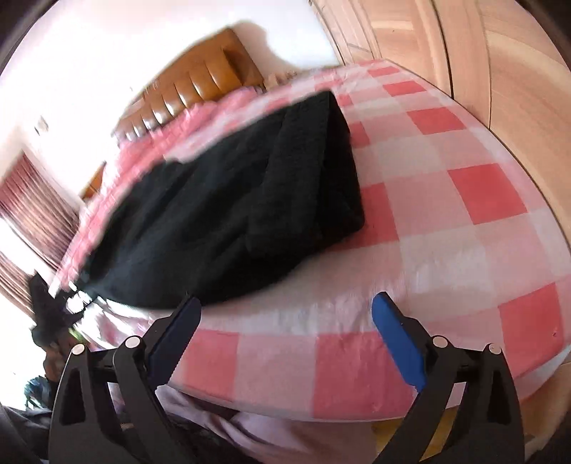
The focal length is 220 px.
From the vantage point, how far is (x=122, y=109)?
1589 millimetres

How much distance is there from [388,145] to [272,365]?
0.665 feet

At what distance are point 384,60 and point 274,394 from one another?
1.906 ft

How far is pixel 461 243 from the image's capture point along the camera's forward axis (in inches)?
4.03

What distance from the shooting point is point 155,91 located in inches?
55.23

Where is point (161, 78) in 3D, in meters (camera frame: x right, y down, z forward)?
(-1.093, -1.374, 1.323)

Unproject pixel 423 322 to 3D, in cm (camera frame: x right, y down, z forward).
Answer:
(7.1, 4.5, 9.3)

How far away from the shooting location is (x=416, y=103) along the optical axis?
19.9 centimetres

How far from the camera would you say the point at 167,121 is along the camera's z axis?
1.60 m

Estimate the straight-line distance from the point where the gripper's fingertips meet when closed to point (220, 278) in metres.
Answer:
0.06

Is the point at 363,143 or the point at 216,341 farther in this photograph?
the point at 363,143

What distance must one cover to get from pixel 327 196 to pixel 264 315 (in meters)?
0.09

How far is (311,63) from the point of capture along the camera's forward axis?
133.2 cm

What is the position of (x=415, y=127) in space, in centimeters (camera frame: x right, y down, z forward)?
(13.0, -11.0, 17.6)

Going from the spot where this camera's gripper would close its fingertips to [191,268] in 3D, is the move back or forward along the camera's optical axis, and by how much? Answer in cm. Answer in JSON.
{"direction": "forward", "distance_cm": 4.6}

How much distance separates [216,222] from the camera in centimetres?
19.5

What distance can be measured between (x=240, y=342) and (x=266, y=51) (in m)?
1.89

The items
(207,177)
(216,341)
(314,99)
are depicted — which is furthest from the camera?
(207,177)

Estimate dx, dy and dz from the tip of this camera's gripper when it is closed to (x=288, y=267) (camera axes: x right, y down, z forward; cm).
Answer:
(0.0, -1.5, 2.2)

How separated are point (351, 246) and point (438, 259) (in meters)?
0.06

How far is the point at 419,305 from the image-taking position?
0.323 feet

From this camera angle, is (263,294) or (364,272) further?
(263,294)

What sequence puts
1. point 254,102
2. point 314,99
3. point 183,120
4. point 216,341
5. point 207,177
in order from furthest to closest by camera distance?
point 183,120
point 254,102
point 207,177
point 314,99
point 216,341

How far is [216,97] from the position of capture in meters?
1.43

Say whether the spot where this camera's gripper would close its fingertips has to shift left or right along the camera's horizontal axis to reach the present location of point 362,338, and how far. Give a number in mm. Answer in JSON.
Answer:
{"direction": "right", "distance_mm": 39}

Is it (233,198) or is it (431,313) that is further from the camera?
(233,198)

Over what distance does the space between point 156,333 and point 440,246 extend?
0.15 metres
